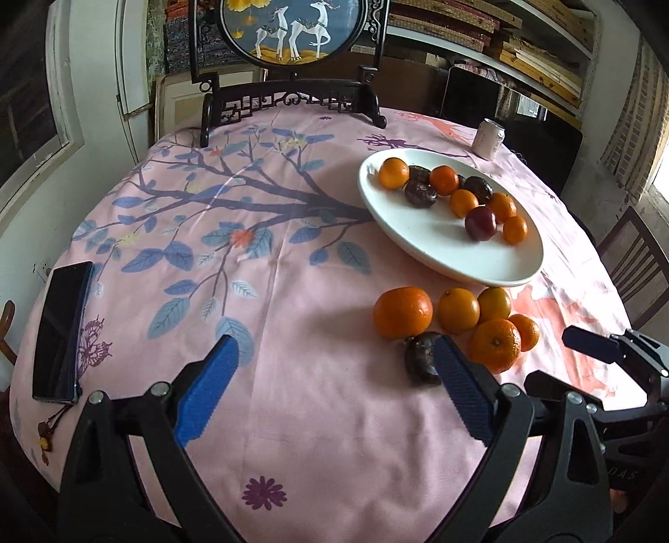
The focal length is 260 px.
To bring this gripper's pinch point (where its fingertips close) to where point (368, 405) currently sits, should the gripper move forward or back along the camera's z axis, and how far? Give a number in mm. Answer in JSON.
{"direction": "forward", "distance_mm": 24}

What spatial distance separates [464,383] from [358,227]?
20.5 cm

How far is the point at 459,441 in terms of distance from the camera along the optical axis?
0.446 feet

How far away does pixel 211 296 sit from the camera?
19.5 cm

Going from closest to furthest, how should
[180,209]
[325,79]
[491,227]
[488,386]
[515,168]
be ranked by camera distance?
[488,386]
[491,227]
[180,209]
[325,79]
[515,168]

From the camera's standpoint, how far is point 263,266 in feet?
0.726

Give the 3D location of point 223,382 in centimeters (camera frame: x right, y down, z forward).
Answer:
(-4.7, 5.0, 9.4)

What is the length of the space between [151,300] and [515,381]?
0.329m

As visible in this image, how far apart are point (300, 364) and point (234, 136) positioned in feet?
1.391

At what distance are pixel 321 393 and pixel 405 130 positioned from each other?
0.547 meters

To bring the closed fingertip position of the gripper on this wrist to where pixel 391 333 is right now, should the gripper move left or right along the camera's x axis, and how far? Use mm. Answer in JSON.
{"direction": "right", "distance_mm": 40}

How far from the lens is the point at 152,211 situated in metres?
0.263

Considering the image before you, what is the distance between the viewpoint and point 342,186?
31.5 cm

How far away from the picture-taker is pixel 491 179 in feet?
1.095

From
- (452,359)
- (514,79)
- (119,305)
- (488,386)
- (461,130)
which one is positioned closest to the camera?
(488,386)

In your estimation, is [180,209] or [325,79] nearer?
[180,209]

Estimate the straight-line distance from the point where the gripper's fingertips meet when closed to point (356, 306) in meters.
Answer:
0.076

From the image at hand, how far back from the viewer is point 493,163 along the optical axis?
0.468 m

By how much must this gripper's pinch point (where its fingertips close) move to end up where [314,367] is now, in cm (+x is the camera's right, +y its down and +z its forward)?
(-1.4, 3.7, 3.9)

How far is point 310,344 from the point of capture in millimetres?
180

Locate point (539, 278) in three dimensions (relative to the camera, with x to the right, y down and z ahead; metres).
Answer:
(0.261, 0.018, 0.250)

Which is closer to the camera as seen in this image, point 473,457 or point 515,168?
point 473,457

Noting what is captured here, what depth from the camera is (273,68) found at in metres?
0.384

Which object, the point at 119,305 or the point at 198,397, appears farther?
the point at 119,305

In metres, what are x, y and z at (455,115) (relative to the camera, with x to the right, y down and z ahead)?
(0.577, -0.713, 0.975)

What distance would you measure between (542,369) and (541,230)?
258 millimetres

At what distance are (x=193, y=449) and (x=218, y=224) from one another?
8.54 inches
